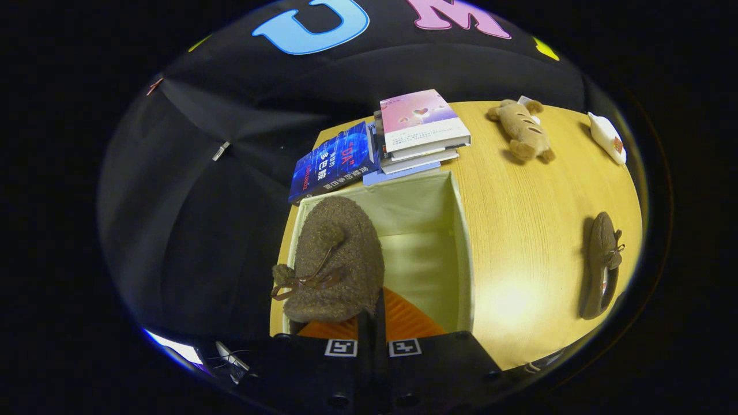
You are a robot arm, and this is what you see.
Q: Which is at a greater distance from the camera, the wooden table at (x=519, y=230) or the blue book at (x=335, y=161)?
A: blue book
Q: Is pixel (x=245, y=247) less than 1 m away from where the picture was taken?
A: Yes
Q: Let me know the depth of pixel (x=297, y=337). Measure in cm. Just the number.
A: 6.6
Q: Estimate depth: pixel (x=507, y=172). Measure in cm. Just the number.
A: 31.3
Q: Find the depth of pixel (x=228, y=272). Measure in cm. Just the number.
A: 58.3
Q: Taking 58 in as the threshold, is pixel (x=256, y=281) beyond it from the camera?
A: No
